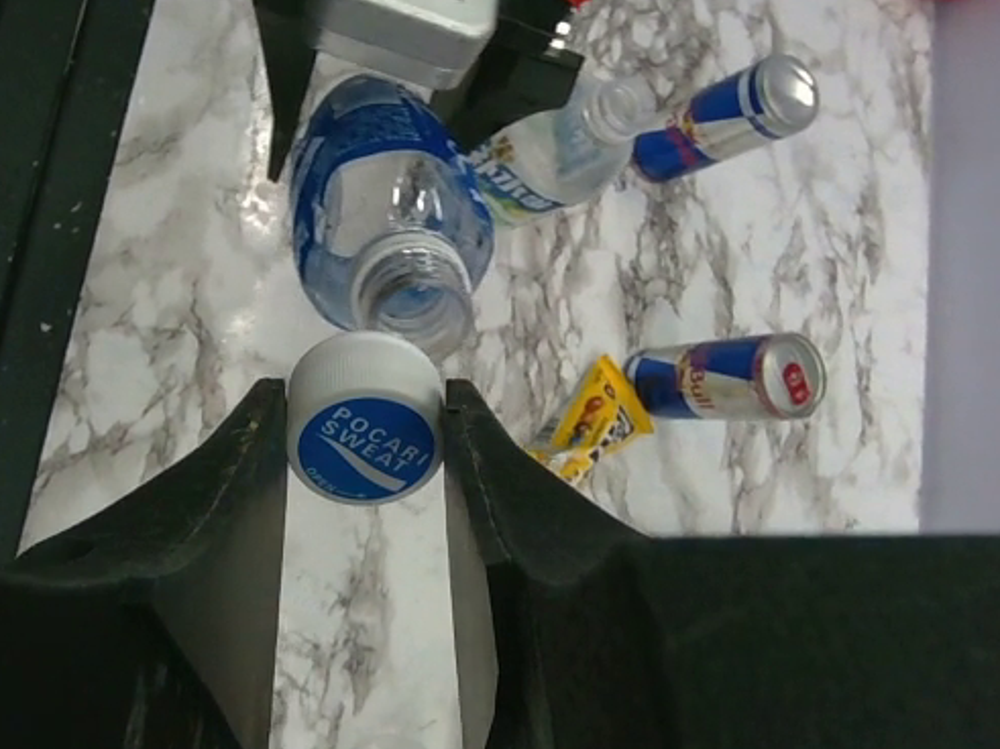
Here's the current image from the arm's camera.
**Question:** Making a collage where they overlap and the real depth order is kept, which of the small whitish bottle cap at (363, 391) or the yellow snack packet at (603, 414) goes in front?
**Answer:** the small whitish bottle cap

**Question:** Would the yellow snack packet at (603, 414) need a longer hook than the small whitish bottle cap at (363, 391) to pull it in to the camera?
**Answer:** yes

